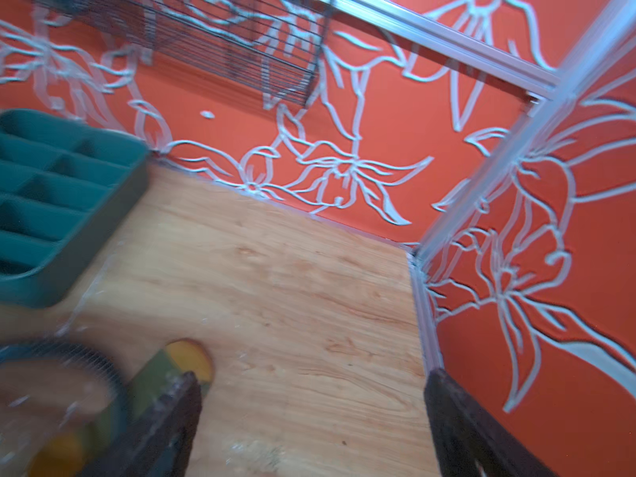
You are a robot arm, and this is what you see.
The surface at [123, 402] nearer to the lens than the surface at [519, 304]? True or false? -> True.
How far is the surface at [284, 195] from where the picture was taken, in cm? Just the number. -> 65
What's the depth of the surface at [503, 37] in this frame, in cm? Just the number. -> 40
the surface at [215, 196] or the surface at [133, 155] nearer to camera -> surface at [133, 155]
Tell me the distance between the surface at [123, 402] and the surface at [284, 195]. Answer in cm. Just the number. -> 46
